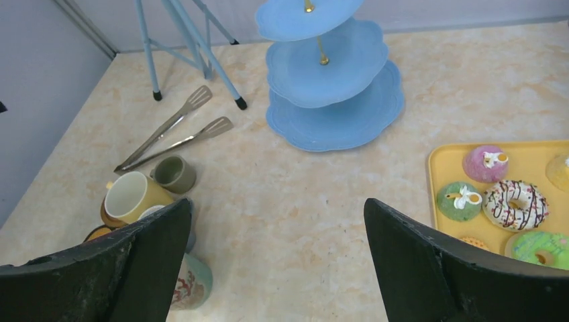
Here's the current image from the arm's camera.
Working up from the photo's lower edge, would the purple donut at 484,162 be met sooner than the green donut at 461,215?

No

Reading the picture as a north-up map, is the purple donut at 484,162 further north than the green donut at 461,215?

Yes

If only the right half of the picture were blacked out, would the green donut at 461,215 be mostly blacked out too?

Yes

